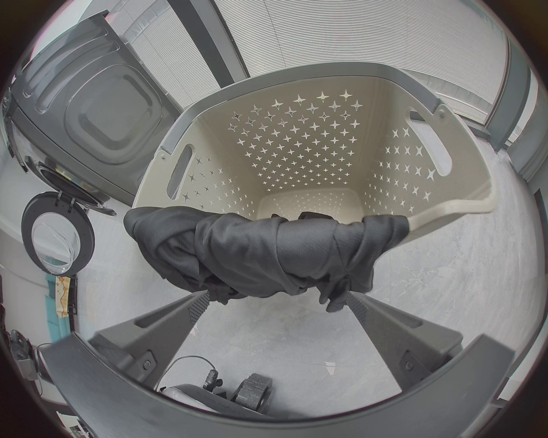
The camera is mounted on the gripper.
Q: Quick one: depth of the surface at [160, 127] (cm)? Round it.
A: 36
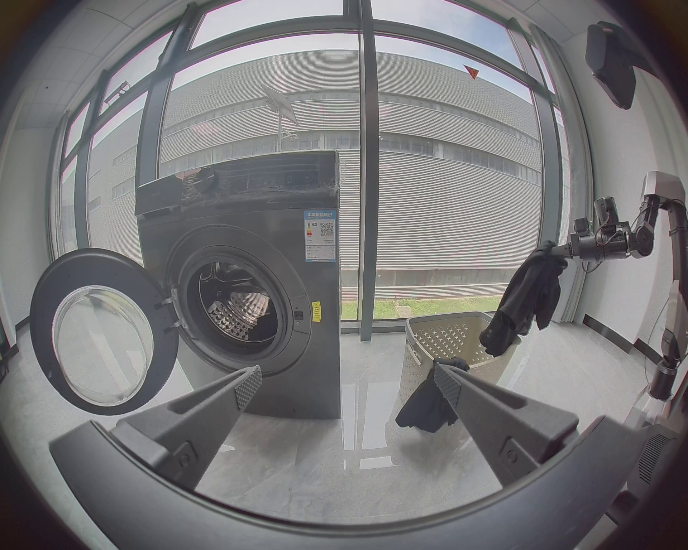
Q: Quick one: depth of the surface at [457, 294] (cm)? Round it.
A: 116
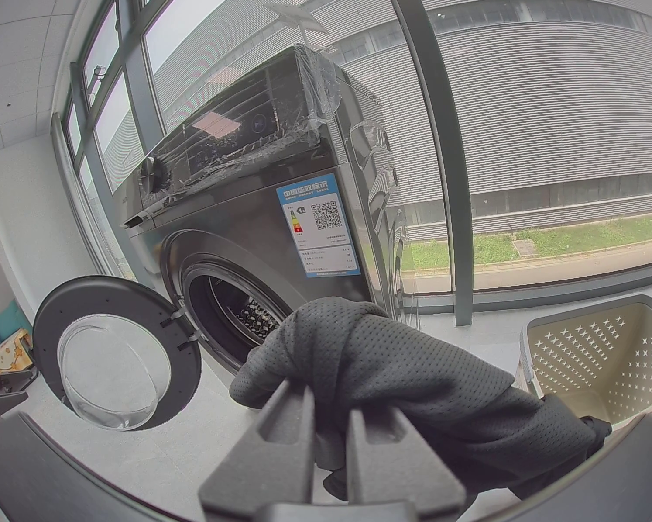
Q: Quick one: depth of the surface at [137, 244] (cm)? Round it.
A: 46
